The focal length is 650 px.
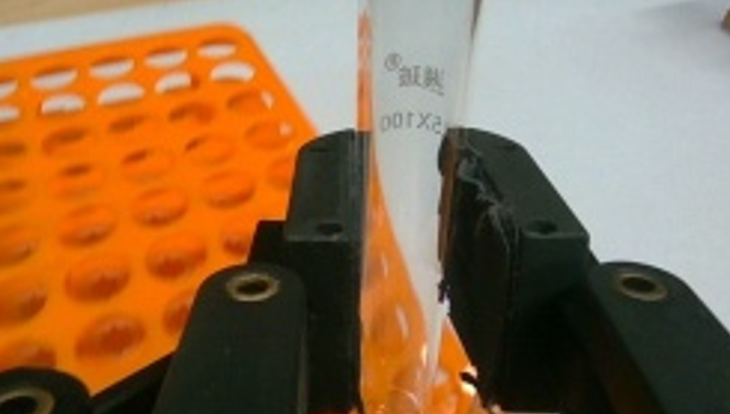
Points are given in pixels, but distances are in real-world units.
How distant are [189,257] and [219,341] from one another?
0.441ft

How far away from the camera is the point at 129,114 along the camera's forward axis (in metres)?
0.239

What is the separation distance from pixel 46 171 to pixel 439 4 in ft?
0.619

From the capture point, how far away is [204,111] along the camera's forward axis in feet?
0.800

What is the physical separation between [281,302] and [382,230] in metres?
0.018

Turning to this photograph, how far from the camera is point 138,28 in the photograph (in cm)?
37.5

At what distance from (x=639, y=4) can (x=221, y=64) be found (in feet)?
1.029

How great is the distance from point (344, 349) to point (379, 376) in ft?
0.061

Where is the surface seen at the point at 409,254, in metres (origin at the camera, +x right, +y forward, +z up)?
(0.006, 0.084, -0.006)

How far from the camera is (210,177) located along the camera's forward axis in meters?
0.217

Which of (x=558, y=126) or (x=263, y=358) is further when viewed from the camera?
(x=558, y=126)

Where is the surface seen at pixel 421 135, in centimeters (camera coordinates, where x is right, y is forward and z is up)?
(0.6, 7.2, 0.8)

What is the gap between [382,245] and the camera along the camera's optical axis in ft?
0.272

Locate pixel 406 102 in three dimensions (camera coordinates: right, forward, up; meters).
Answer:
(0.004, 0.070, 0.011)

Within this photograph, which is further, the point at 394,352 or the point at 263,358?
the point at 394,352

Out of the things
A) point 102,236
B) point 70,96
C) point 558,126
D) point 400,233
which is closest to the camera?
point 400,233

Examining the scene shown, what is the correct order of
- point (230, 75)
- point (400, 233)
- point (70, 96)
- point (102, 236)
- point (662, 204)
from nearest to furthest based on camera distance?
point (400, 233)
point (102, 236)
point (70, 96)
point (230, 75)
point (662, 204)

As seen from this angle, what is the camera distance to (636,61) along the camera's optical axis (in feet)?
1.269

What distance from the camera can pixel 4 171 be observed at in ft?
0.695

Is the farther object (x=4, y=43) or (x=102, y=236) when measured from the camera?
(x=4, y=43)

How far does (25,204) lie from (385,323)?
0.156 meters

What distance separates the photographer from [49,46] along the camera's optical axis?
35.3 centimetres

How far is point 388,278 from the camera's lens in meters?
0.087
